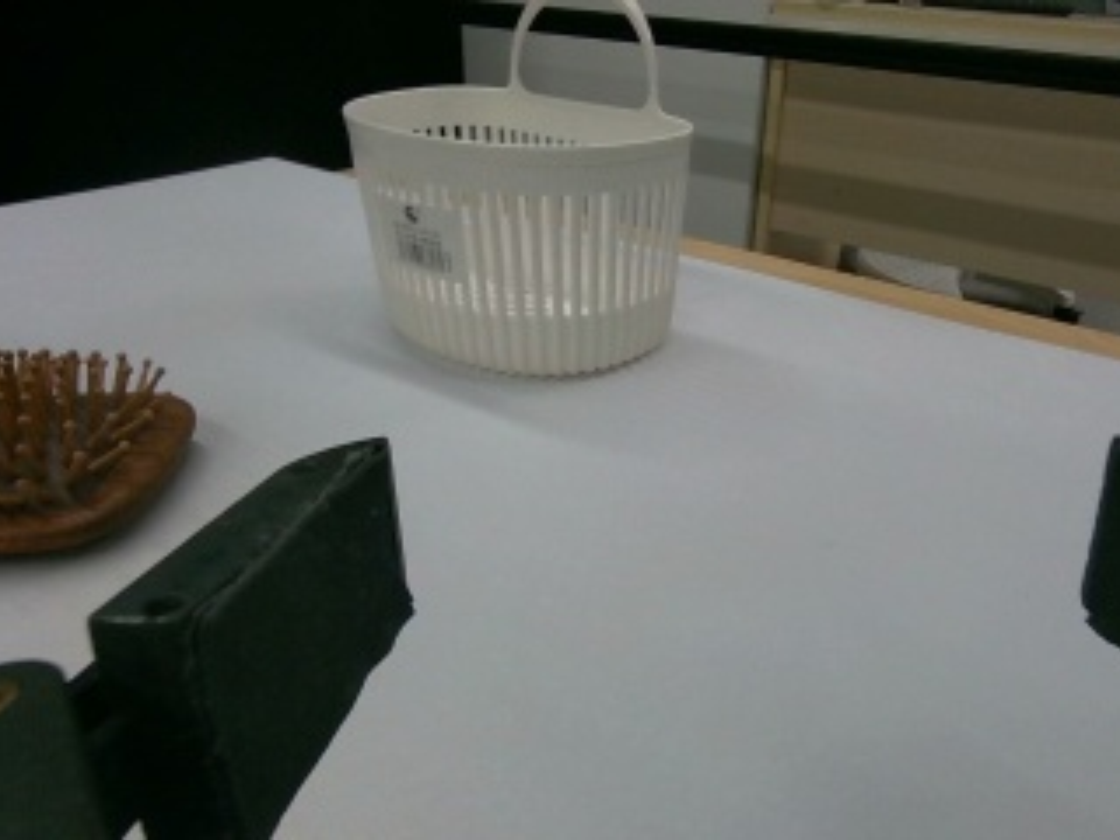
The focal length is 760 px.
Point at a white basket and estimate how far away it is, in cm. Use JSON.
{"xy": [523, 183], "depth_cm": 28.5}
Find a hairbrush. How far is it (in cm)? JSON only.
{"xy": [64, 432], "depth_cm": 23.4}
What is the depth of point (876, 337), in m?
0.392
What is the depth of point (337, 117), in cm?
153.7
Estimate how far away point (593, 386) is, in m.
0.334
